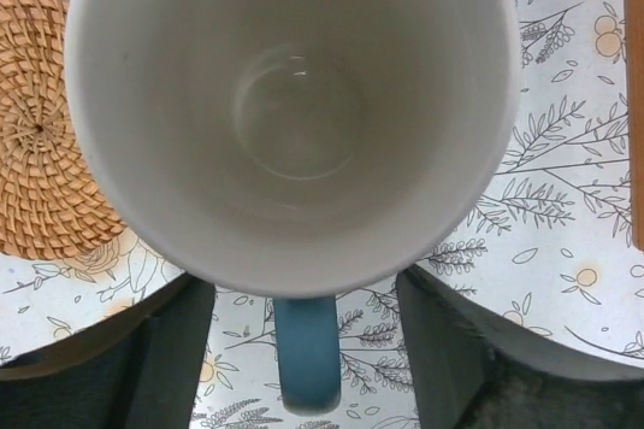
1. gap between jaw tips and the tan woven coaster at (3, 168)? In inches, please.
It measures 5.4 inches.
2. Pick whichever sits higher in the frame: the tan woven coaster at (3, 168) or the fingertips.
The tan woven coaster at (3, 168) is higher in the frame.
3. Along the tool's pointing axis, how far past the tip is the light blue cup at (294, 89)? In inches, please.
Something like 2.5 inches.
